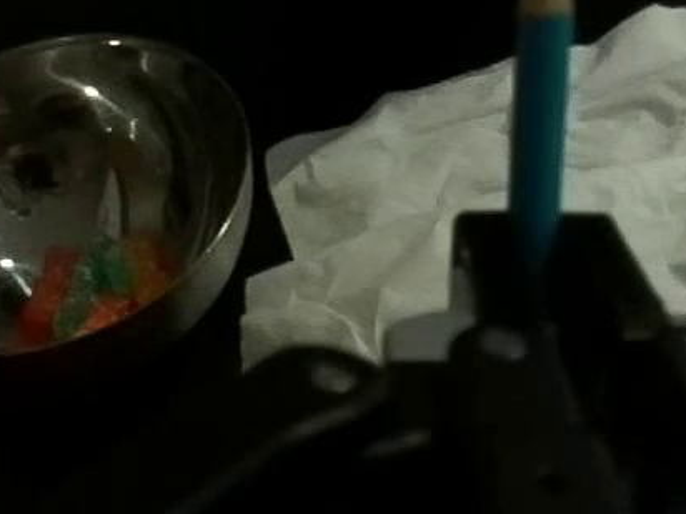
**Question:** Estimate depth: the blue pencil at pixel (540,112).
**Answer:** 16cm.

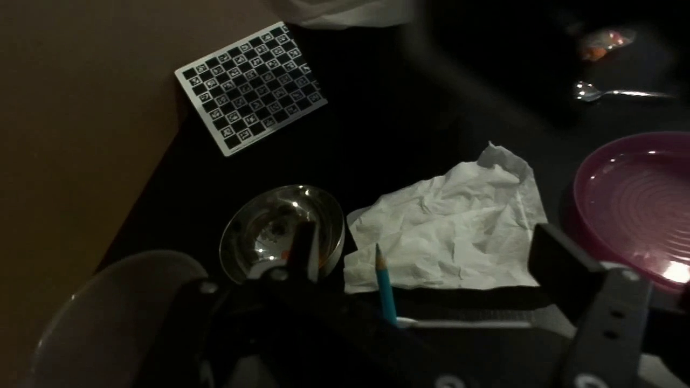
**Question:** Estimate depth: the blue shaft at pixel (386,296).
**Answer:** 23cm.

